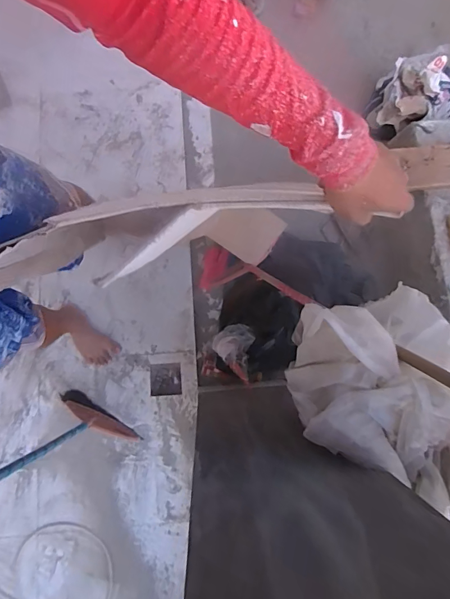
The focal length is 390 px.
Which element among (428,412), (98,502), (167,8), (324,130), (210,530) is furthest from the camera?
(98,502)

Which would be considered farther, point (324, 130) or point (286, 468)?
point (286, 468)

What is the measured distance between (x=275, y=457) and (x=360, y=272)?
80.5cm

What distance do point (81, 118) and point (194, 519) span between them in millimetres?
1337

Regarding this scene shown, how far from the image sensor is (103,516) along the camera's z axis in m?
1.245

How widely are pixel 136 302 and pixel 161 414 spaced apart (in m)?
0.361

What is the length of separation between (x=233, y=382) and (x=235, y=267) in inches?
14.01

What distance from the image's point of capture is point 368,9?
1.425m

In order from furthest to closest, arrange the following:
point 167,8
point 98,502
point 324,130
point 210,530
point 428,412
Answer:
point 98,502 > point 428,412 > point 210,530 > point 324,130 > point 167,8

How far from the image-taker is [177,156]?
1.311 meters

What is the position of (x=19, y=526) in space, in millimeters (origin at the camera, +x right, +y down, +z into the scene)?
(-617, 665, 1233)

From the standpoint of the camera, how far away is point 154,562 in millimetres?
1249

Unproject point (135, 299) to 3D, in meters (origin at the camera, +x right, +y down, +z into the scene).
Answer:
(-0.298, -0.012, 1.273)

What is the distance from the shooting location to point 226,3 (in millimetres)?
265

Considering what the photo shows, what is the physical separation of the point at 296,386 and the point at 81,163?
1.117 m

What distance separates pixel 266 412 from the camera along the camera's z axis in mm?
913

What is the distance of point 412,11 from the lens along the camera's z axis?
4.698 feet

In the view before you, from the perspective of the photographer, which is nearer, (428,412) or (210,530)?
(210,530)

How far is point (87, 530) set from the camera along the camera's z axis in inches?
48.55

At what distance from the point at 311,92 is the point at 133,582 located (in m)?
1.406

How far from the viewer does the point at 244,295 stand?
52.58 inches

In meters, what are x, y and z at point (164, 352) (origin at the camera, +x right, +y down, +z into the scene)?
(-0.198, 0.157, 1.280)

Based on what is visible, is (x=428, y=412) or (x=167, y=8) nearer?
(x=167, y=8)
